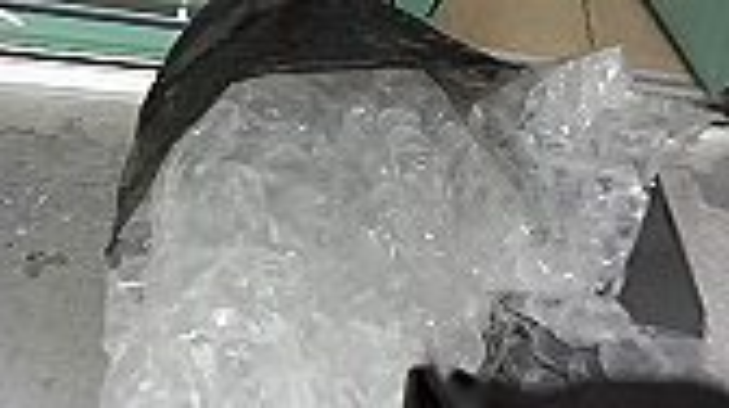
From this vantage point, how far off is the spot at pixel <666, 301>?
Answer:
556 millimetres
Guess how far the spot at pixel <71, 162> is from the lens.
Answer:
675 millimetres
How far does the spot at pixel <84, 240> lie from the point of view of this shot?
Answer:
631 millimetres
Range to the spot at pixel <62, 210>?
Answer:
643 millimetres
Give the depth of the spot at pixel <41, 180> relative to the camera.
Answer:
656 millimetres
